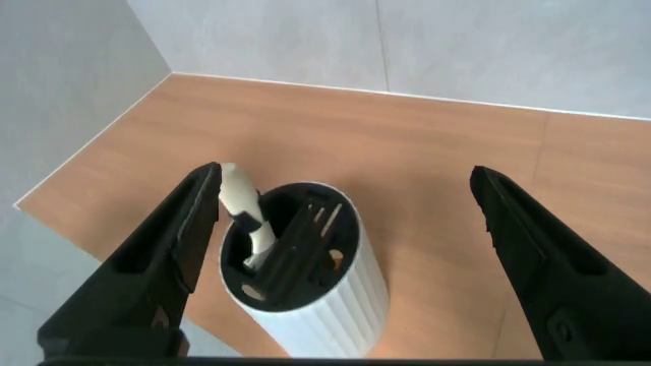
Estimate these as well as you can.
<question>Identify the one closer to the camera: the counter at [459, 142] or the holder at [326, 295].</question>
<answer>The holder</answer>
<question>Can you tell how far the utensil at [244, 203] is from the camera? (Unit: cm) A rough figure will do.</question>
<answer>About 26cm</answer>
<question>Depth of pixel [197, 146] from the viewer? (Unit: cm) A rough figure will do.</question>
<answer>About 86cm</answer>
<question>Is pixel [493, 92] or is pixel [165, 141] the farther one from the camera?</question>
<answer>Pixel [165, 141]</answer>
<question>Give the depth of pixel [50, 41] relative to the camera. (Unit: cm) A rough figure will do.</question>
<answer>About 86cm</answer>
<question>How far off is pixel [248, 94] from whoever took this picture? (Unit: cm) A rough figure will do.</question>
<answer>About 97cm</answer>
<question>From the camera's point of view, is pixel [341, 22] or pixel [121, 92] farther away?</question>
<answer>Pixel [121, 92]</answer>
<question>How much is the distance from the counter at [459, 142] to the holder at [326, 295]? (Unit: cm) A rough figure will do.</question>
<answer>About 48cm</answer>
